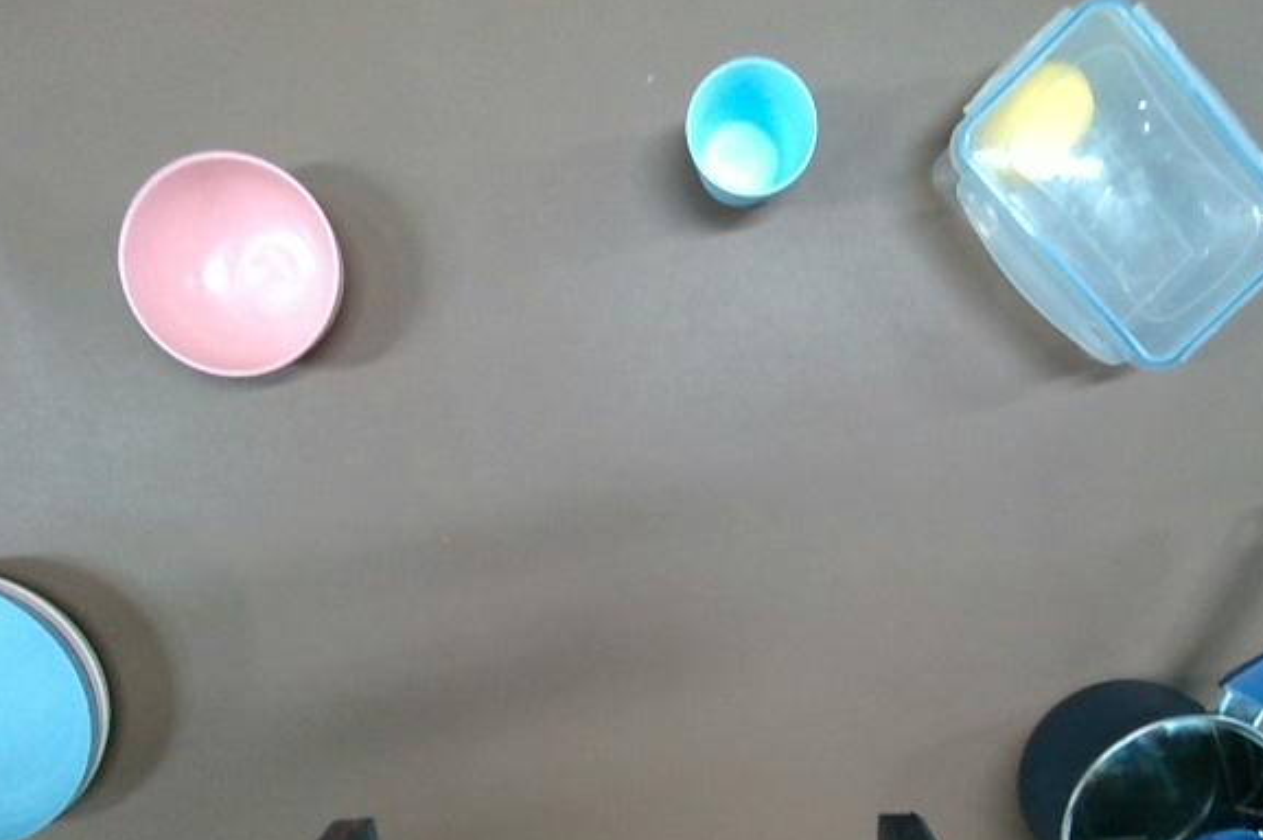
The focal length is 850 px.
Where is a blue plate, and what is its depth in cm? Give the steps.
Pixel: (20, 718)
Endpoints: (47, 600), (47, 825)
Size in pixels = 825 - 600 = 225 px
True size ≈ 15.9 cm
Depth = focal length · true size / size in pixels = 850 · 15.9 / 225 = 60.1 cm
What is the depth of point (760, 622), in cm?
61.7
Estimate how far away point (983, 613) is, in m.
0.62
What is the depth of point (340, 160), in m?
0.56
